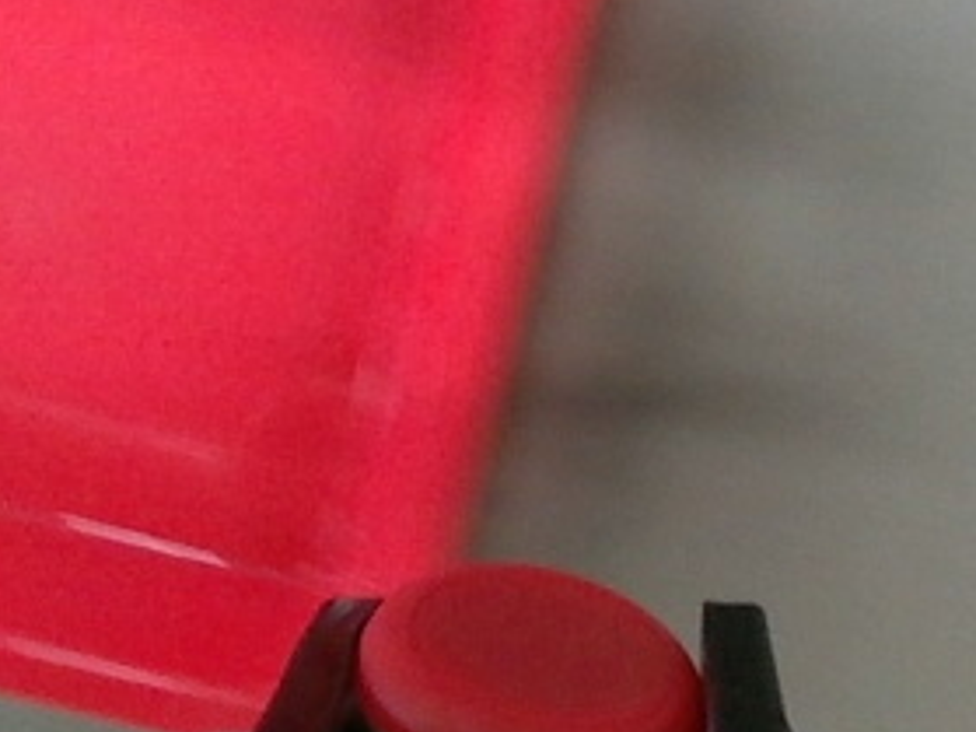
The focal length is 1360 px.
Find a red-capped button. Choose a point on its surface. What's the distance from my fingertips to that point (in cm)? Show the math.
Where the fingertips would meet: pixel (538, 679), depth ≈ 16.4 cm
Red-capped button: pixel (529, 691), depth ≈ 13.6 cm
Forward = object depth − fingertip depth = 13.6 − 16.4 = -2.8 cm
Right of the fingertips ≈ 0.1 cm
Down from the fingertips ≈ -0.9 cm
Distance = √(forward² + right² + down²) = √((-2.8)² + 0.1² + (-0.9)²) = 2.9 cm
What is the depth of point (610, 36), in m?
0.27
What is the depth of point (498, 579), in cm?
15.7
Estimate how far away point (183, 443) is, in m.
0.30
